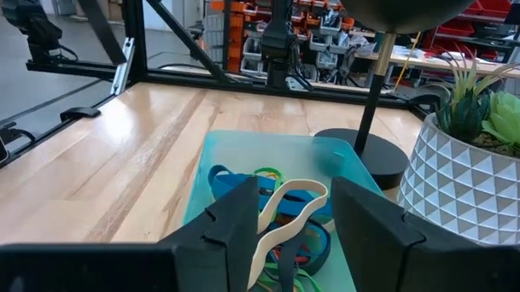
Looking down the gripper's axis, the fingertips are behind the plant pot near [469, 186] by 13.0 cm.
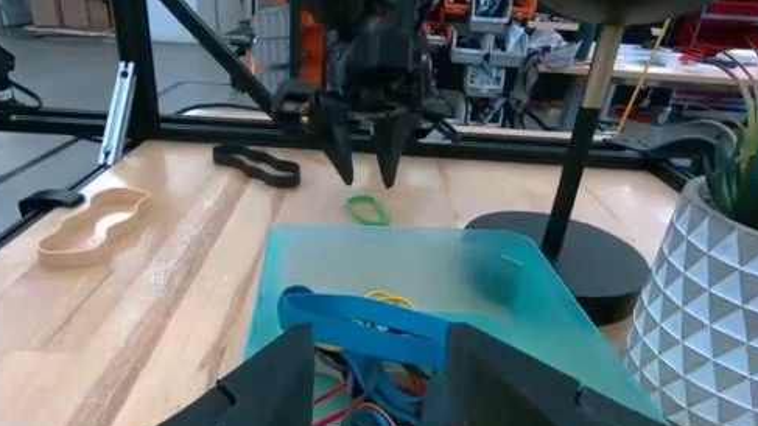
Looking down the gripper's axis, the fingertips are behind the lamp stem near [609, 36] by 28.0 cm.
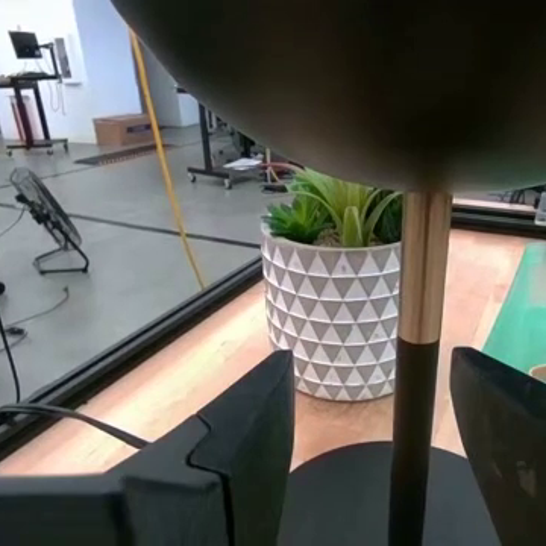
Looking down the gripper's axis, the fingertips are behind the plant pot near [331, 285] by 22.8 cm.
